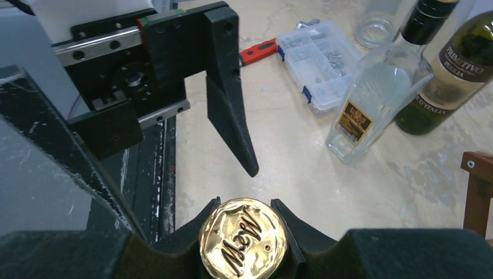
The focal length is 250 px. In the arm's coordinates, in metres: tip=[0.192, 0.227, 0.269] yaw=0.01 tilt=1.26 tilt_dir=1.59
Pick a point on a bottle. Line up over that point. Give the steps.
Bottle: at (463, 63)
Going straight down, the gripper lands at: (252, 255)
Gap right in the picture ~ 0.273 m
Gap up in the picture ~ 0.202 m
Picture right, in the arm's axes = (cos(yaw), sin(yaw)) = (cos(0.01), sin(0.01)) = (1.000, 0.010)
Picture up, in the arm's axes = (-sin(yaw), cos(yaw)) = (-0.010, 1.000)
Move = gap right * picture right + gap up * picture up = 0.273 * (1.000, 0.010) + 0.202 * (-0.010, 1.000) = (0.271, 0.205) m
New position = tip + move = (0.192, 0.227) + (0.271, 0.205) = (0.463, 0.432) m
Distance to move = sqrt(0.271**2 + 0.205**2) = 0.340 m
Lined up before moving (within 0.02 m)? 0.340 >= 0.02, so no
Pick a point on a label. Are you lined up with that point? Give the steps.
Label: at (353, 124)
Going straight down, the gripper lands at: (252, 255)
Gap right in the picture ~ 0.144 m
Gap up in the picture ~ 0.155 m
Picture right, in the arm's axes = (cos(yaw), sin(yaw)) = (cos(0.01), sin(0.01)) = (1.000, 0.010)
Picture up, in the arm's axes = (-sin(yaw), cos(yaw)) = (-0.010, 1.000)
Move = gap right * picture right + gap up * picture up = 0.144 * (1.000, 0.010) + 0.155 * (-0.010, 1.000) = (0.142, 0.156) m
New position = tip + move = (0.192, 0.227) + (0.142, 0.156) = (0.334, 0.383) m
Distance to move = sqrt(0.142**2 + 0.156**2) = 0.211 m
Lined up (within 0.02 m)? 0.211 >= 0.02, so no
